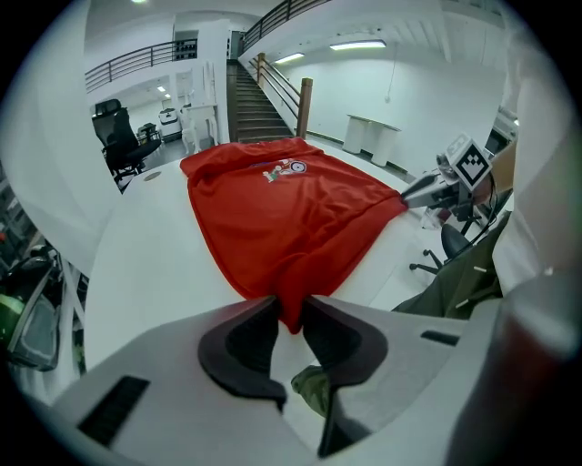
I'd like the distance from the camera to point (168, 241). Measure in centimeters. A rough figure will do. around 15 centimeters
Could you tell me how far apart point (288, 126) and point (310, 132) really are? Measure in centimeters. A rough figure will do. around 156 centimeters
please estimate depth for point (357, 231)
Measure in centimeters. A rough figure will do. around 17 centimeters
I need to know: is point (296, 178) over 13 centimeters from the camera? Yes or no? yes
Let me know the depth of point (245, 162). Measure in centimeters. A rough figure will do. around 30 centimeters
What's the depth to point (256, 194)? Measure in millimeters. around 228 millimeters
